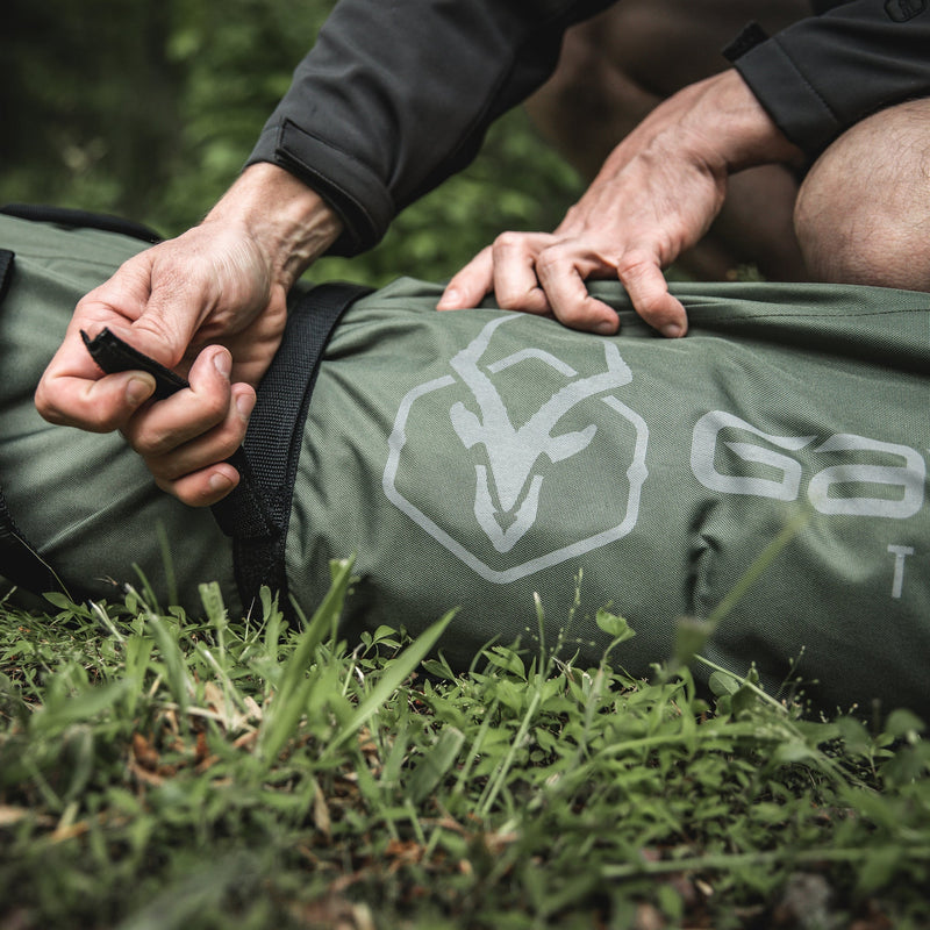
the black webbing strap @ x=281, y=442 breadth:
3.4 centimetres
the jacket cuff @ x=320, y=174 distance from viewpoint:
79.7 centimetres
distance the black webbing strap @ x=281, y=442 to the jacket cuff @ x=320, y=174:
23.4 centimetres
